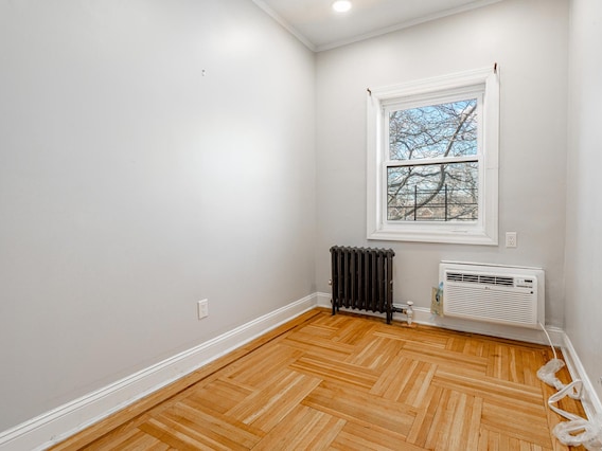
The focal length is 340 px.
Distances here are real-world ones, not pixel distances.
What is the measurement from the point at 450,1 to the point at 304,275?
2.75 m

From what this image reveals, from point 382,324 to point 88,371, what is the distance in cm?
232

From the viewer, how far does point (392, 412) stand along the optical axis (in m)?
1.80

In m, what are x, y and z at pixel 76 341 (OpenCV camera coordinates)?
(-1.11, 0.57, 1.70)

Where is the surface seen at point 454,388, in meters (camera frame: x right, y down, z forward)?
(0.91, 0.97, 2.03)

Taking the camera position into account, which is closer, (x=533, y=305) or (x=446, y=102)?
(x=533, y=305)

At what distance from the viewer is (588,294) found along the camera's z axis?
1864 millimetres

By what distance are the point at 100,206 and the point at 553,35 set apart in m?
3.31

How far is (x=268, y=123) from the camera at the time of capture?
118 inches

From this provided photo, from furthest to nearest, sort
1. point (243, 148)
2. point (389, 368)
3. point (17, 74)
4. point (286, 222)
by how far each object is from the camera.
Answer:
point (286, 222), point (243, 148), point (389, 368), point (17, 74)

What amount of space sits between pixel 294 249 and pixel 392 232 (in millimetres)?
964

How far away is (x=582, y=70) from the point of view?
2094 millimetres

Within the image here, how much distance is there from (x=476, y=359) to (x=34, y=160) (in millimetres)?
2872

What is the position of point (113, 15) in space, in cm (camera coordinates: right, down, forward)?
(-100, -112, 183)

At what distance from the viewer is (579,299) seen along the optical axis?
209 cm

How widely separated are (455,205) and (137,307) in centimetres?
267

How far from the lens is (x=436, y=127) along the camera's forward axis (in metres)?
3.16

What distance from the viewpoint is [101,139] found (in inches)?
70.3

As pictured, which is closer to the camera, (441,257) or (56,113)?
(56,113)

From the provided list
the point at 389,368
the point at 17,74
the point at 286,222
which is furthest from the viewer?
the point at 286,222

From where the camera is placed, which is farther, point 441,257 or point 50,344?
point 441,257

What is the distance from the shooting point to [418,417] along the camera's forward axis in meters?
1.76

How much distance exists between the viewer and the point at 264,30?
291 centimetres
